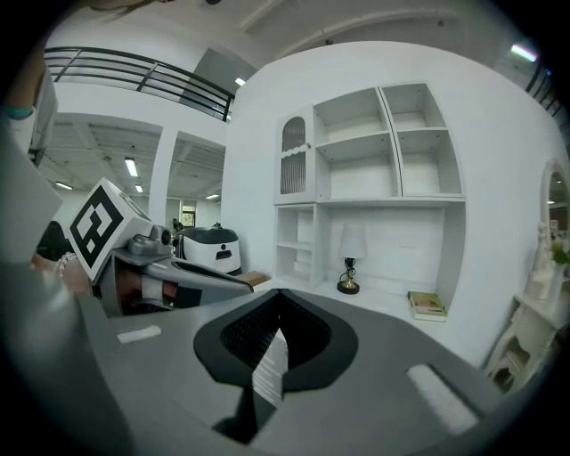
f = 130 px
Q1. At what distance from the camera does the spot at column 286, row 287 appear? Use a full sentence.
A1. The camera is separated from the spot at column 286, row 287 by 759mm.

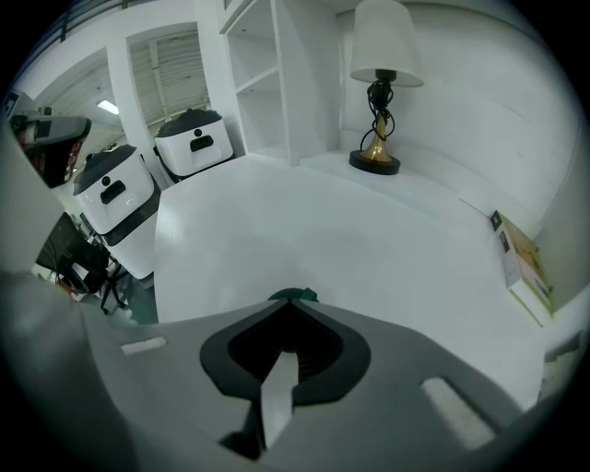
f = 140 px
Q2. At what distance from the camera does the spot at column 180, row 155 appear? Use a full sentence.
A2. The camera is separated from the spot at column 180, row 155 by 703mm.

